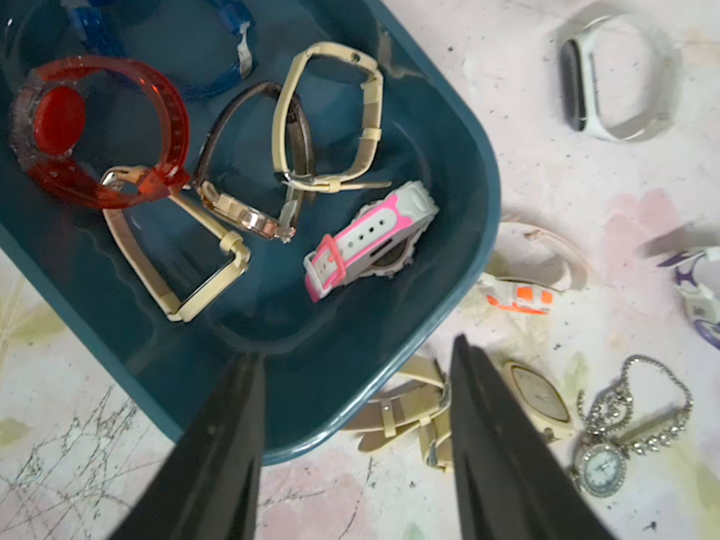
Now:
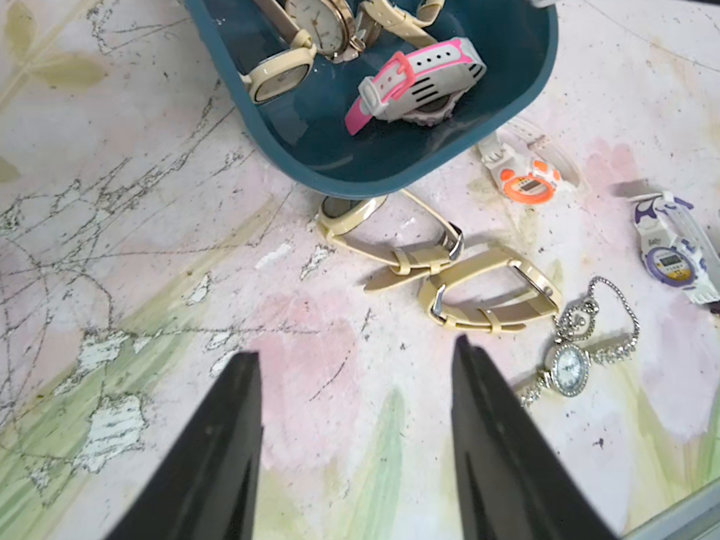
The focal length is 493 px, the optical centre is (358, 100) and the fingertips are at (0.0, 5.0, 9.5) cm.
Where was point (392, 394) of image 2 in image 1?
[410, 529]
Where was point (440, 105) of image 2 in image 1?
[397, 255]
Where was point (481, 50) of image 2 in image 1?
[432, 177]
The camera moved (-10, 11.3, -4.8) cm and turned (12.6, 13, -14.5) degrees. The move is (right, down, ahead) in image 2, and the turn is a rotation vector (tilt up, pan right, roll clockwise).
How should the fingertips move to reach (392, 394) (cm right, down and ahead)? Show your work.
In image 1: (410, 529)
Lens distortion: small
With the camera's turn undone = (410, 529) rotated by (-12.6, -13, 14.5) degrees = (137, 772)
Disparity in y = 772 - 394 = 378 px
Pixels from centre = 772 - 100 = 672 px
Depth = (focal length · move down - pixels from centre · move ahead) / disparity = (493 · 11.3 - 672 · (-4.8)) / 378 = (5570.9 - (-3225.6)) / 378 = 8796.5 / 378 = 23.3 cm
Right of the camera ≈ 1.6 cm
Down from the camera ≈ 13.0 cm
Offset = (right, down, depth) - fingertips = (1.6, 13.0, 23.3) - (0.0, 5.0, 9.5) = (1.6, 8.0, 13.8) cm
Would the fingertips close on that exact spot? no
